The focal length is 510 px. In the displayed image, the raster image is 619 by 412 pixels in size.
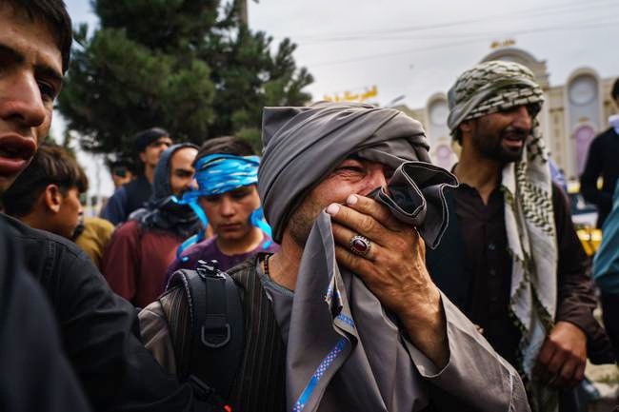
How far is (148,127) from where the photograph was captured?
13.0 meters

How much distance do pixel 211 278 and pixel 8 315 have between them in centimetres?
115

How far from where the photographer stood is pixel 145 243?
3.51 meters

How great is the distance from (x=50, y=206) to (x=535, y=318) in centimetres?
264

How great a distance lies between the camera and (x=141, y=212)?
3855 millimetres

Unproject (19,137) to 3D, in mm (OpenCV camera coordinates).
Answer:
(-627, -148, 1108)

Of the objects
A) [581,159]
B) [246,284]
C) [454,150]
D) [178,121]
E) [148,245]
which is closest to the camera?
[246,284]

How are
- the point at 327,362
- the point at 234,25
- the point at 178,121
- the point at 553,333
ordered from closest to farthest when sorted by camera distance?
the point at 327,362 < the point at 553,333 < the point at 178,121 < the point at 234,25

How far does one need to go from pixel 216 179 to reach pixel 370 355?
6.42 ft

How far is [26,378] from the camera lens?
0.43m

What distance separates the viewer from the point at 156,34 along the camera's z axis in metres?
13.6

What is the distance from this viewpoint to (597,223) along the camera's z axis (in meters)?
5.54

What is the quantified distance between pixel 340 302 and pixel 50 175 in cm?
221

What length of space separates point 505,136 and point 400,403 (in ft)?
6.03

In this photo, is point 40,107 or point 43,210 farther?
point 43,210

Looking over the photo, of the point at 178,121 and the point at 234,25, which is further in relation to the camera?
the point at 234,25

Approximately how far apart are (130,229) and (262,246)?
1.06m

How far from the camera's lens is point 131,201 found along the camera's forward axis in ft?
18.0

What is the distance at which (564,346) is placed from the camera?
2.38 meters

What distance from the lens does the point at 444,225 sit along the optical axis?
1521 mm

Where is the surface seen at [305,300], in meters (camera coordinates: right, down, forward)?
(-0.01, 0.26, 1.42)

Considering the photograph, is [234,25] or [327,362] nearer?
[327,362]

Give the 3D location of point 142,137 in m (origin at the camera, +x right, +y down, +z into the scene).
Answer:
(-1.87, -0.77, 5.75)
